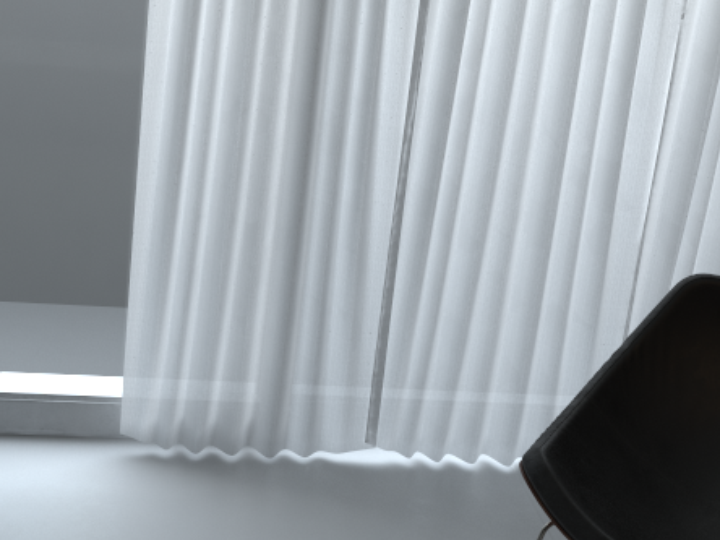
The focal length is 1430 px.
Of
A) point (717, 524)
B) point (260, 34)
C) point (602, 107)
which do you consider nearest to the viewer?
point (717, 524)

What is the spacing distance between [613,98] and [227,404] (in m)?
1.17

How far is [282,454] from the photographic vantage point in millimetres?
3548

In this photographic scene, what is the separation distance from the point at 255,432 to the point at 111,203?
0.66 metres

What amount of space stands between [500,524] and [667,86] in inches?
42.9

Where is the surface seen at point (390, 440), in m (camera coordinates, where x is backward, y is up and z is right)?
(-3.56, -0.42, 0.07)

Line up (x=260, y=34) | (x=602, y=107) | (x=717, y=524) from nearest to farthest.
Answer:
(x=717, y=524)
(x=260, y=34)
(x=602, y=107)

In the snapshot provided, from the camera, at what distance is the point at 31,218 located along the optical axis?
3.36 metres

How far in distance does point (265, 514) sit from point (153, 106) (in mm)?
956

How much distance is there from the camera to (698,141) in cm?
338

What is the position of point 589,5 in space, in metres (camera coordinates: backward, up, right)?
(-3.23, 0.60, 0.52)

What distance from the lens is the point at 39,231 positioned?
11.1 ft

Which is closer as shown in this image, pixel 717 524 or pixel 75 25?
pixel 717 524

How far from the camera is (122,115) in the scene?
331 cm

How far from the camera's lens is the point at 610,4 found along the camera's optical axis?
10.7ft

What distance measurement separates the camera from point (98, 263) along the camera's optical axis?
11.2 ft

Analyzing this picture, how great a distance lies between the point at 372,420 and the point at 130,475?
61 centimetres

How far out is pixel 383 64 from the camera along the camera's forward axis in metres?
3.27

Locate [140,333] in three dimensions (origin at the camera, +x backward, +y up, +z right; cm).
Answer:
(-337, -15, -52)

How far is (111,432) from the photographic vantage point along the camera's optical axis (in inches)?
138

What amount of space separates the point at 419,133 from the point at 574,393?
782 millimetres

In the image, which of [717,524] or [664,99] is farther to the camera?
[664,99]

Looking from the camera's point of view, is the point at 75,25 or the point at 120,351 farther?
the point at 120,351
